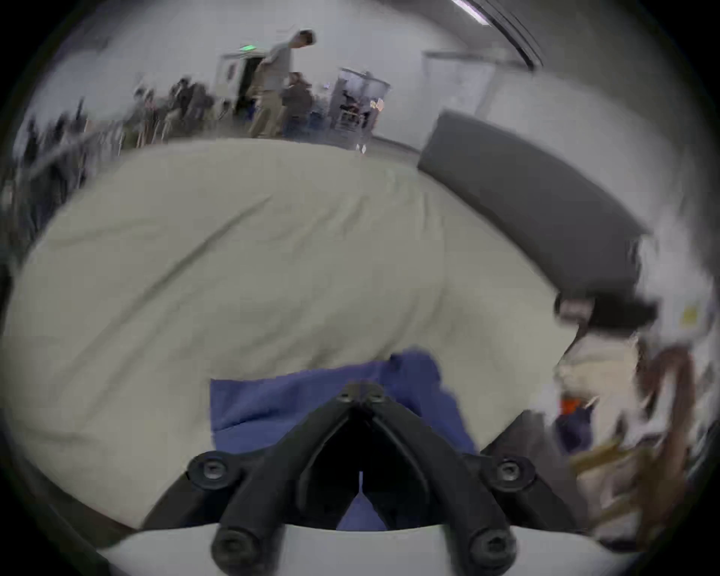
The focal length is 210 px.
**Question:** How far does the camera sit from the point at (357, 336) in centimetres? A rough figure will do. Just the number.
**Answer:** 28

**Question:** Order the point at (181, 205) and the point at (440, 137) by distance to the camera: which is closest?
**Answer:** point at (181, 205)

**Question:** Let me know the depth of the point at (465, 226). (Unit: centimetres) A rough figure will do. Just the number.
**Answer:** 68

**Question:** What's the camera depth reading for the point at (310, 192) in centimetres? A rough figure will do. Just the number.
**Answer:** 55

**Question:** Quick sanity check: the point at (438, 120) more than 80 centimetres out from the camera? True or false?
**Answer:** True.

**Question:** Need depth of the point at (371, 182) from the camera. (Unit: centimetres) A rough figure will do. Just the number.
**Answer:** 73

**Question:** Roughly how far is the point at (438, 120) from the point at (181, 205) in the actual scene in centimetres? A rough figure will do. Just the number.
**Answer:** 152

